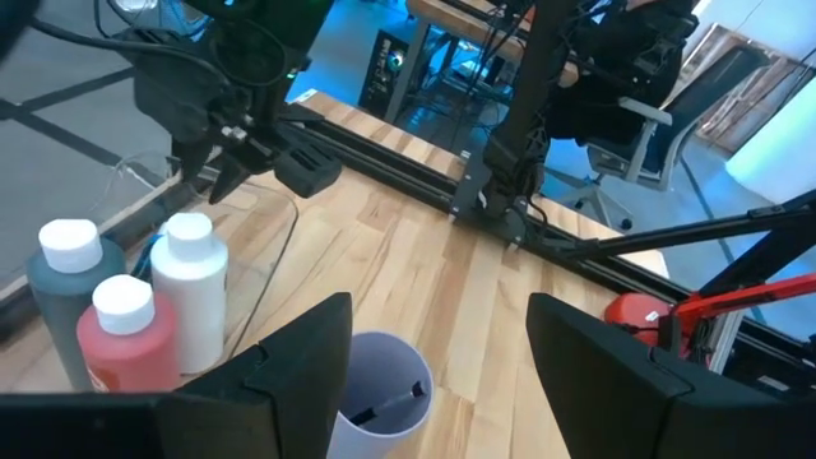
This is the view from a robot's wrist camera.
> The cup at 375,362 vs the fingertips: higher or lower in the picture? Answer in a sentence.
The cup at 375,362 is lower in the picture.
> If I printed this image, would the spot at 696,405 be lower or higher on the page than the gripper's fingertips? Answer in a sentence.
In the image, the spot at 696,405 appears lower than the gripper's fingertips.
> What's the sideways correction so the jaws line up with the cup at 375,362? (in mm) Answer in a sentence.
Compared with the fingertips, the cup at 375,362 sits off to the side by 38 mm to the left.
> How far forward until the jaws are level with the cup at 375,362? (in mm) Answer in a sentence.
The approach depth from the fingertips to the cup at 375,362 is about 167 mm.
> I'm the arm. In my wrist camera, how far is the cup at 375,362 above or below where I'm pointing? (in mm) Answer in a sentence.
In gripper coordinates, the vertical delta from the gripper's pointing axis to the cup at 375,362 is 146 mm down.
